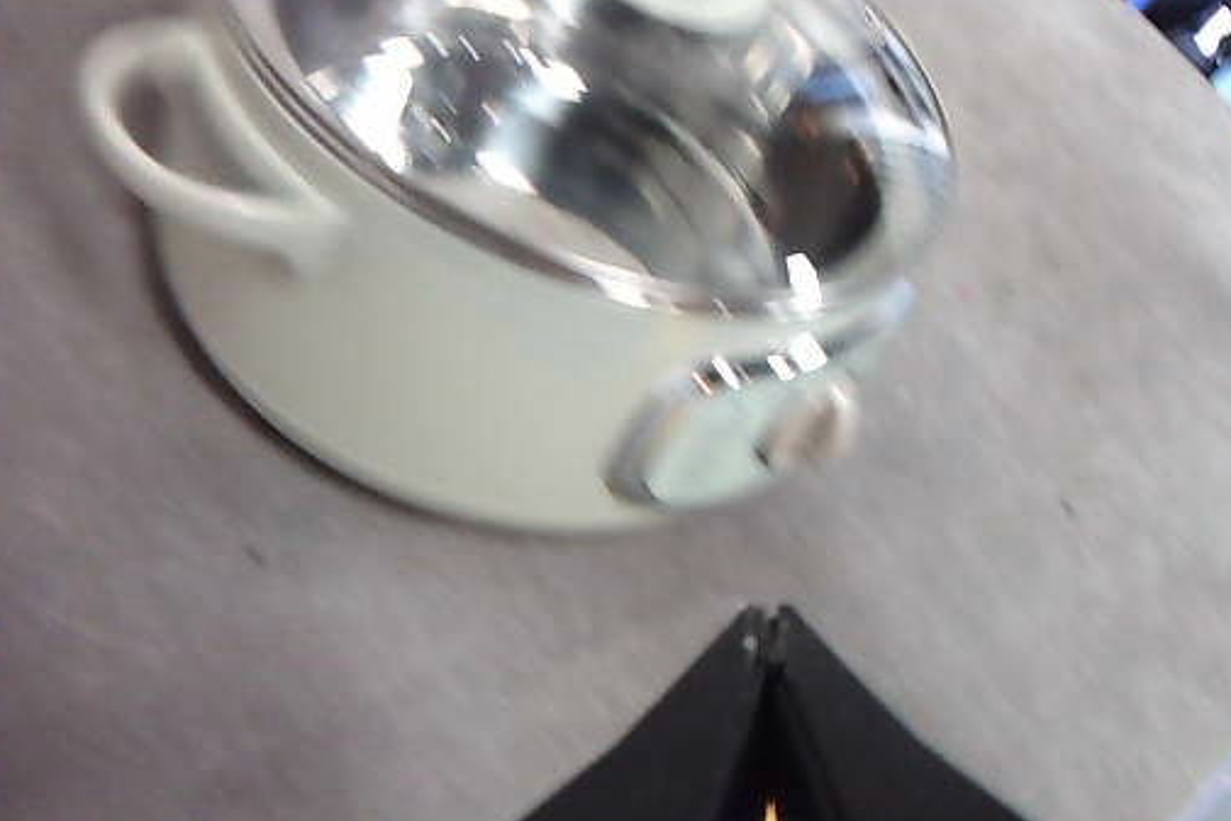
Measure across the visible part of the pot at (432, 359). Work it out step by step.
Actual size ≈ 25.5 cm
Edge pixels: (123, 185), (951, 185)
Size in pixels = 951 - 123 = 828 px
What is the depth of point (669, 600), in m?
0.399
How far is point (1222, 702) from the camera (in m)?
0.490
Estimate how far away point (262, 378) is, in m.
0.333
